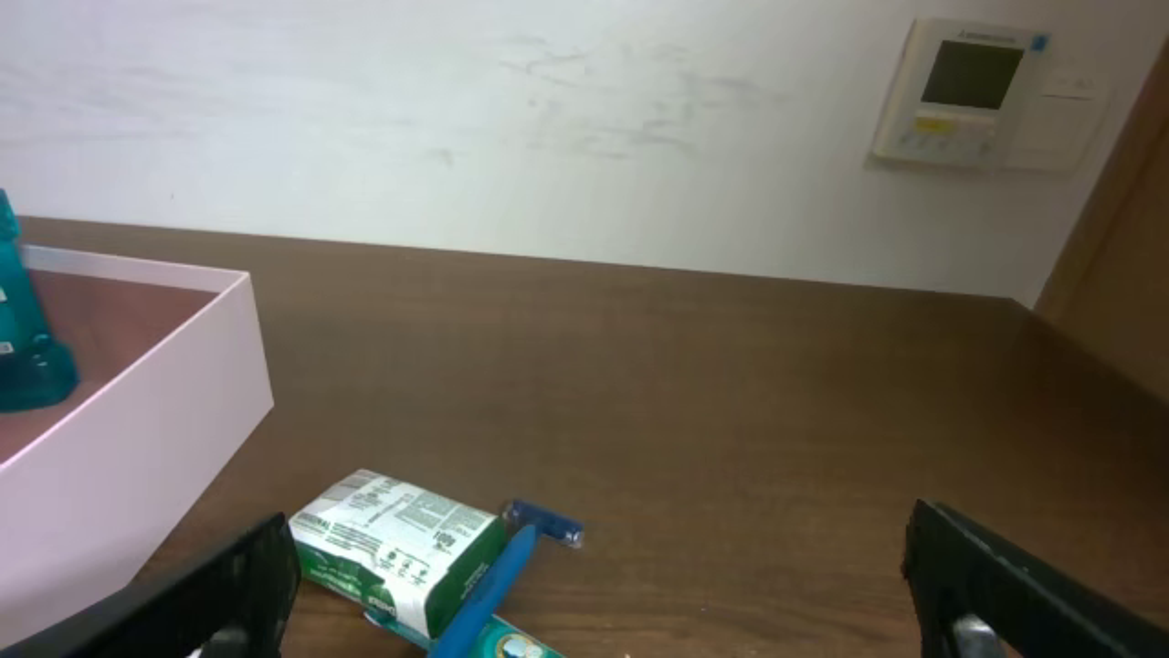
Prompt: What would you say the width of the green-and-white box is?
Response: 54mm

